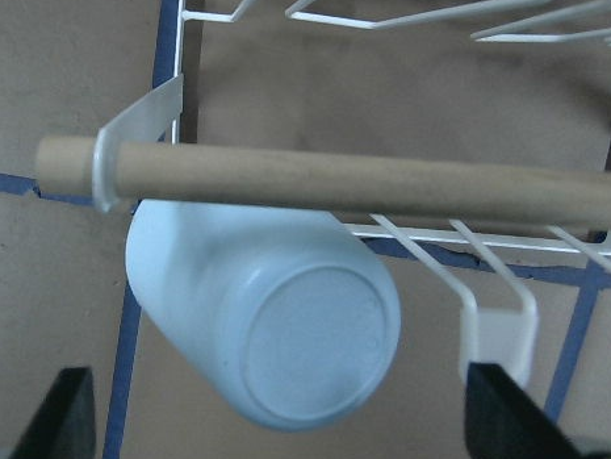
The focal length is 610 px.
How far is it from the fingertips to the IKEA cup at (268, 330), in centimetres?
1.6 cm.

